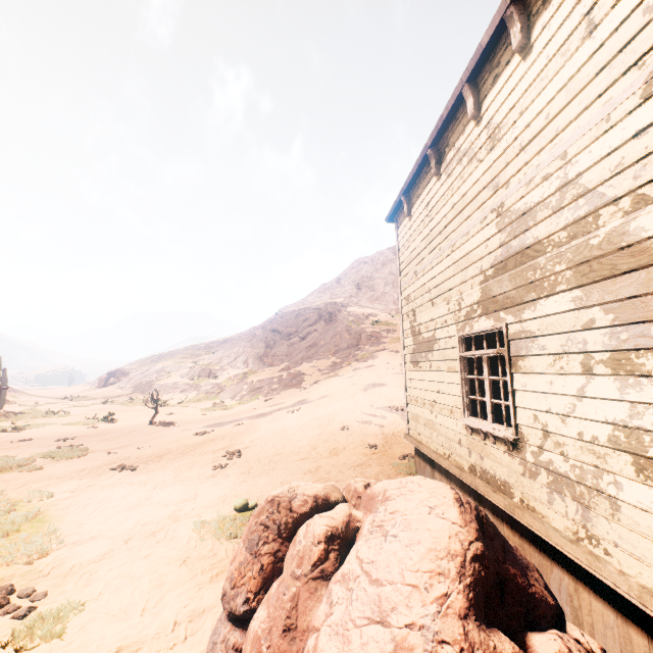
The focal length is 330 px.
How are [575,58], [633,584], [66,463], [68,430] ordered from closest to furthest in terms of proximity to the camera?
[633,584] < [575,58] < [66,463] < [68,430]

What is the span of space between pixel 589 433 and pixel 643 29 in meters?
3.41

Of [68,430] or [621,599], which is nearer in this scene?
[621,599]

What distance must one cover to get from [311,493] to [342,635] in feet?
4.29

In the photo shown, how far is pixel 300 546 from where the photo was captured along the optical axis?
9.41 feet

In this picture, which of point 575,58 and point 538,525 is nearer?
point 575,58

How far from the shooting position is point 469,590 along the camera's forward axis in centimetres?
219

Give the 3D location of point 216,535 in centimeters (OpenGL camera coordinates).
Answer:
(-189, -359, -562)

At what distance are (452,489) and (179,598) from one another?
3.80m

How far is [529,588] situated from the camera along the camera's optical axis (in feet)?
8.65

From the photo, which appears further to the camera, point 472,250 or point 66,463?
point 66,463

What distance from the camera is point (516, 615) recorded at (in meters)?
2.44

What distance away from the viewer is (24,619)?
3852 mm

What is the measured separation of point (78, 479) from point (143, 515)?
3705 millimetres

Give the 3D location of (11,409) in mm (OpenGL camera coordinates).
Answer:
(-25533, -6745, -26484)

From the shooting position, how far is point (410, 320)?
27.2ft

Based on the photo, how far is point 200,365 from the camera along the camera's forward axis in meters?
37.2

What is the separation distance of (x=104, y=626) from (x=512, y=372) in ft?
18.7

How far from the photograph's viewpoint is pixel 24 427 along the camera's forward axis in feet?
55.2

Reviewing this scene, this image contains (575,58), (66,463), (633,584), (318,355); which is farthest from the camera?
(318,355)

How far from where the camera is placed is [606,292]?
2.92 metres

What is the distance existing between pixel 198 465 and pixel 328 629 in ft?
28.4

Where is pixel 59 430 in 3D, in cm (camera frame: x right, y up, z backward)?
(-1334, -518, -1633)
